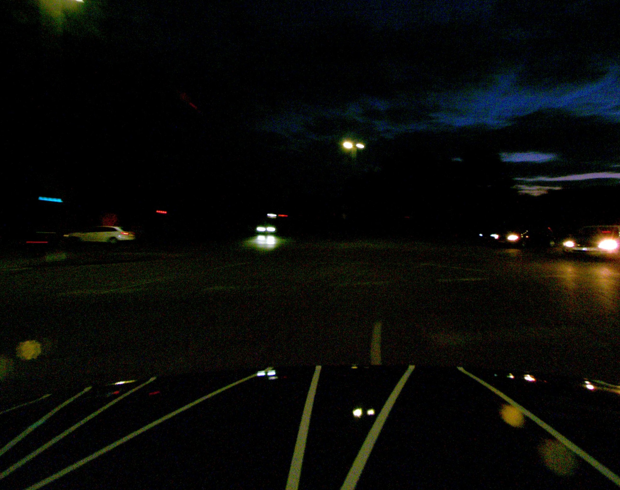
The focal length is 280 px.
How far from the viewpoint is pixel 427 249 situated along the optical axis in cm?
1718

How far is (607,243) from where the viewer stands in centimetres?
1138

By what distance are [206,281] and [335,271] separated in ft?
14.3

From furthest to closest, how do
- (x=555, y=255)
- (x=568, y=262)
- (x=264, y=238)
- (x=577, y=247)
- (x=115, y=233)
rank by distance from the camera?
(x=264, y=238)
(x=115, y=233)
(x=555, y=255)
(x=577, y=247)
(x=568, y=262)

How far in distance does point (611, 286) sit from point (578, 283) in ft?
2.13

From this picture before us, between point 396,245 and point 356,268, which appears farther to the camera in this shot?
point 396,245

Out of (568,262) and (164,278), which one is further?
(568,262)

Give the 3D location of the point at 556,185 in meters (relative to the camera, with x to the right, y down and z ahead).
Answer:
(40.10, -9.71, 42.95)

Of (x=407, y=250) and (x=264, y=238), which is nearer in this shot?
(x=407, y=250)

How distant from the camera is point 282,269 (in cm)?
1027

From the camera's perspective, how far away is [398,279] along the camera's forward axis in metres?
8.35

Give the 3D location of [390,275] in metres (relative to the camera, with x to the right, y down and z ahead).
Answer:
(2.62, 0.98, 8.97)

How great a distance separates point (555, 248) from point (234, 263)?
20164 millimetres

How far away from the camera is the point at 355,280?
836 centimetres

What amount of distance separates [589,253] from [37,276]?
2114cm

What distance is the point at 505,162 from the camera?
36488 millimetres

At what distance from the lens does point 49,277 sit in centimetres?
901

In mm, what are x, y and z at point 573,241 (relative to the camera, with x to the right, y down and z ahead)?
(12111, -157, 12261)

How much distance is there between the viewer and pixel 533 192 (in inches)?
1766

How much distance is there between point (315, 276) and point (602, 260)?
13.2 m

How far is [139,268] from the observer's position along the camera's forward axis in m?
10.7

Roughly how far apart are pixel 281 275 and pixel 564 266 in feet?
35.0

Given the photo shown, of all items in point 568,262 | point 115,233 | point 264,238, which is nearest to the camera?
point 568,262
